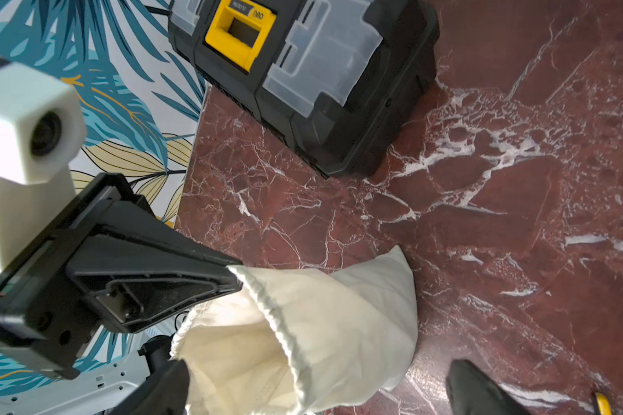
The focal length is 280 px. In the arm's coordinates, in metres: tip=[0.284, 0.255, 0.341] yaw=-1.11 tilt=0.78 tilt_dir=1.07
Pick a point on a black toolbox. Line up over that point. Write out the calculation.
Black toolbox: pixel (305, 69)
Where the gripper would land: (437, 291)
Gap right in the picture ≈ -0.096 m
Gap up in the picture ≈ 0.227 m
Picture right, in the arm's axes = (cos(yaw), sin(yaw)) = (cos(-1.11), sin(-1.11)) = (0.445, -0.896)
Picture up, in the arm's axes = (-sin(yaw), cos(yaw)) = (0.896, 0.445)
Move = gap right × picture right + gap up × picture up = -0.096 × (0.445, -0.896) + 0.227 × (0.896, 0.445) = (0.161, 0.187) m
Goal = tip + move = (0.284, 0.255) + (0.161, 0.187) = (0.445, 0.442) m
Length of the move = √(0.161² + 0.187²) = 0.247 m
Already lined up (within 0.02 m)? 0.247 ≥ 0.02, so no
